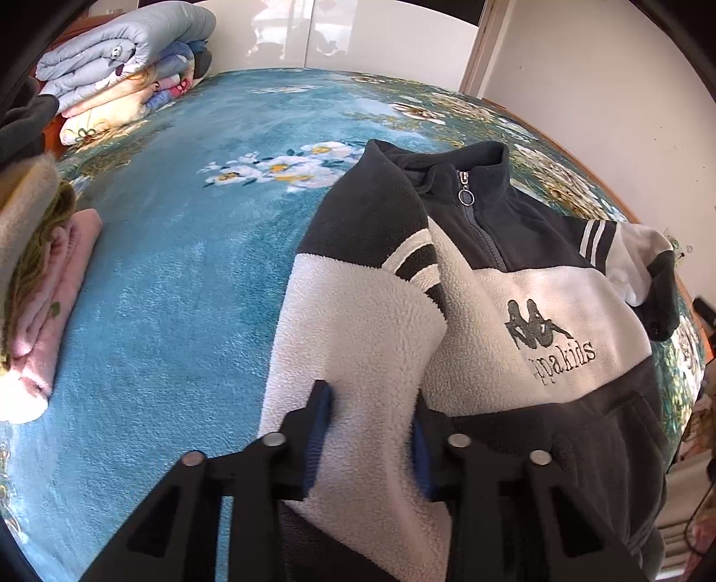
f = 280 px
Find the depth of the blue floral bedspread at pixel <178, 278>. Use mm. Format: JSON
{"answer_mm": 193}

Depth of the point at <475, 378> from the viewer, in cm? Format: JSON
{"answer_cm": 12.2}

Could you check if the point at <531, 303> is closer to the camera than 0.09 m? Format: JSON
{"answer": false}

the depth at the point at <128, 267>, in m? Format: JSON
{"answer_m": 0.190}

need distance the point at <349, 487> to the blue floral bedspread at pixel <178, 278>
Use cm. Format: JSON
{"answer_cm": 20.7}

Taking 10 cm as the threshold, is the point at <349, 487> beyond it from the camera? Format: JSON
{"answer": false}

